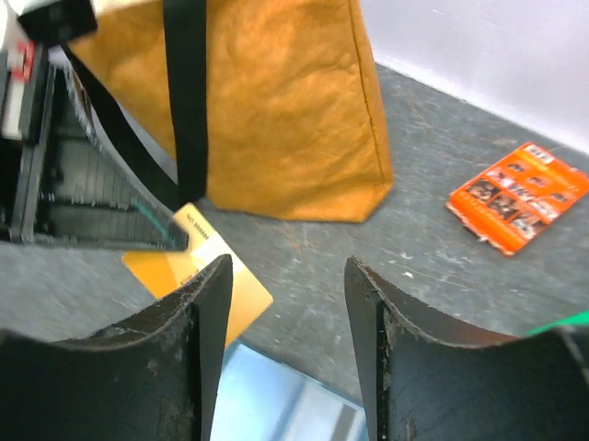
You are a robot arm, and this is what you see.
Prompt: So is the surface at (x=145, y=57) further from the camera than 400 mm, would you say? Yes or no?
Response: no

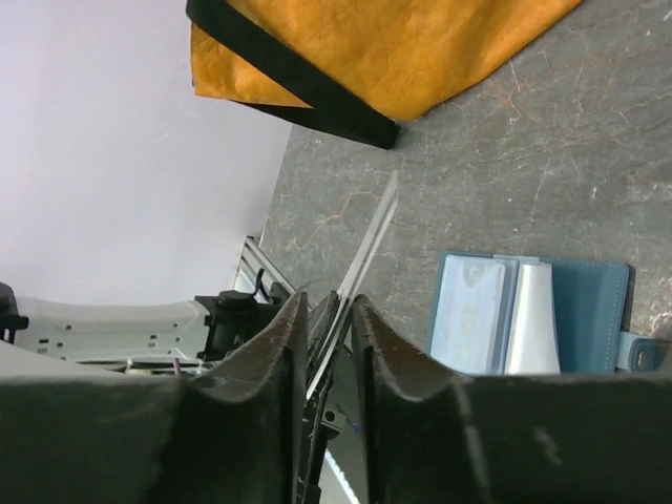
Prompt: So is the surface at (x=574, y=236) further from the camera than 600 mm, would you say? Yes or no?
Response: no

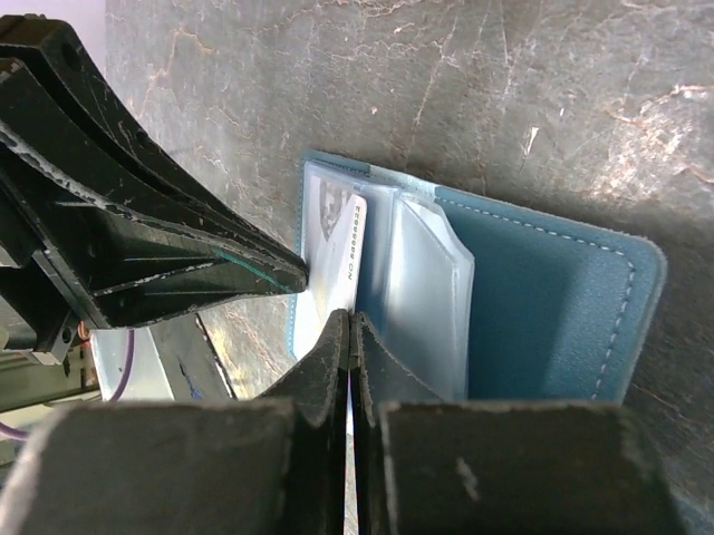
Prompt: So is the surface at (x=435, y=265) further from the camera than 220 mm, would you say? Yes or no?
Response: no

